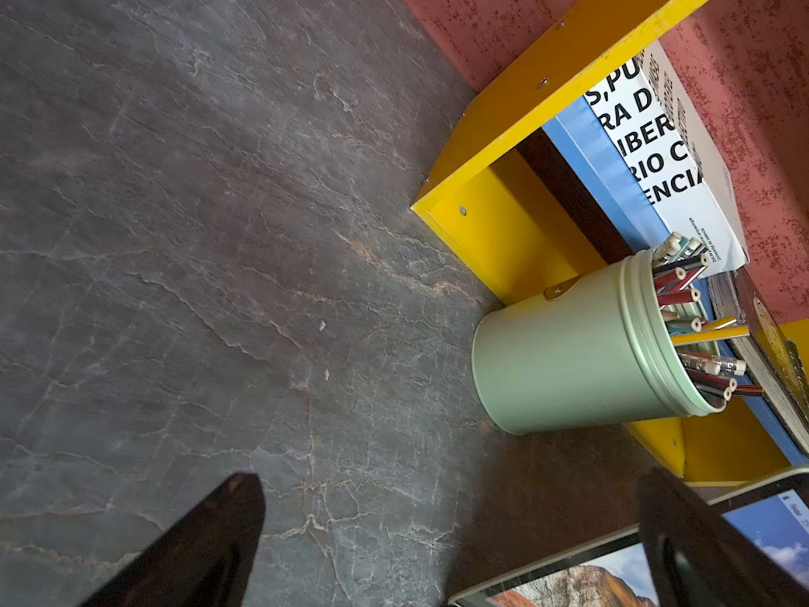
The left-right offset of the laptop @ (x=789, y=512) with respect to the end effector is 13.5 cm to the right.
The camera sees the laptop @ (x=789, y=512) at a depth of 15.6 cm.
To be aimed dead at the laptop @ (x=789, y=512), I should move in my camera view down.
